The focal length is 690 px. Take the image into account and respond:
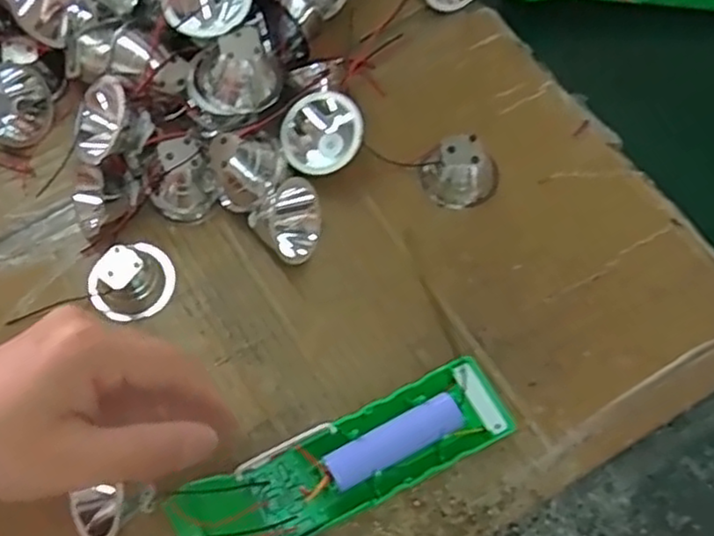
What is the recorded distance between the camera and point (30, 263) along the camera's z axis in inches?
14.30

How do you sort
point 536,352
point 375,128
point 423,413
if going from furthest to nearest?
1. point 375,128
2. point 536,352
3. point 423,413

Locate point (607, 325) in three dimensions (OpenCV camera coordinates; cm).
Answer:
(12.3, 2.9, 36.0)

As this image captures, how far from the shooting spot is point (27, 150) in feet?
1.253

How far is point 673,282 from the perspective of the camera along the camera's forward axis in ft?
1.208

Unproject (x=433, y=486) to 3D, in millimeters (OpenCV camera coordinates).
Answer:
(36, 103, 326)

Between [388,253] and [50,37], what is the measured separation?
209mm

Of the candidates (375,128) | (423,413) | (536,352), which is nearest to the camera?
(423,413)

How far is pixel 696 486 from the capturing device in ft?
1.096

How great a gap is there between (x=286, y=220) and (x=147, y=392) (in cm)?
13.4

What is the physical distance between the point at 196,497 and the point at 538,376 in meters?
0.176

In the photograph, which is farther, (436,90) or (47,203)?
(436,90)

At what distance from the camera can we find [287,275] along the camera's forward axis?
37.0 centimetres

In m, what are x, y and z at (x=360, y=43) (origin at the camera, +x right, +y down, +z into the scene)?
(0.001, -0.130, 0.420)

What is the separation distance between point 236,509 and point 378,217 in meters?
0.173

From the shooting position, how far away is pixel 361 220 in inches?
15.07

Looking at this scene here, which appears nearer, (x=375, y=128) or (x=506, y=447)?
(x=506, y=447)

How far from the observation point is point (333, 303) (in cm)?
36.4

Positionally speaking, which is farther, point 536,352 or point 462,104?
point 462,104

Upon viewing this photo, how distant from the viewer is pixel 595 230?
1.250ft

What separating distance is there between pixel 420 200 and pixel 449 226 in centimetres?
2.2

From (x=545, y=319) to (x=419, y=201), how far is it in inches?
3.62

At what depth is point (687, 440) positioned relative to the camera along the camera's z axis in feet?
1.122
